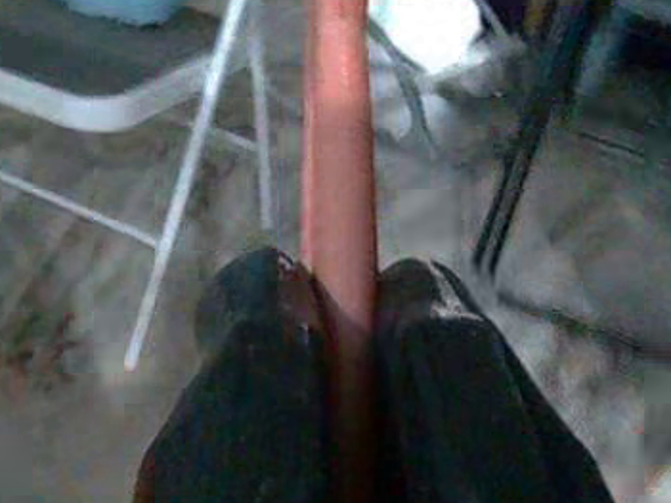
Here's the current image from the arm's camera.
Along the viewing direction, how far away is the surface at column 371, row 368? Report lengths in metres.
0.083
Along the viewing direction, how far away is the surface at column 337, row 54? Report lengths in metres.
0.095
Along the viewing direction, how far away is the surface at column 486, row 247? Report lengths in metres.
1.187
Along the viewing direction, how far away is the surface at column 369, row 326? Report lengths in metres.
0.085
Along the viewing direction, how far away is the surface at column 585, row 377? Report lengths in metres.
1.144
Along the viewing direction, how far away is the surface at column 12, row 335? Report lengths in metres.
1.058
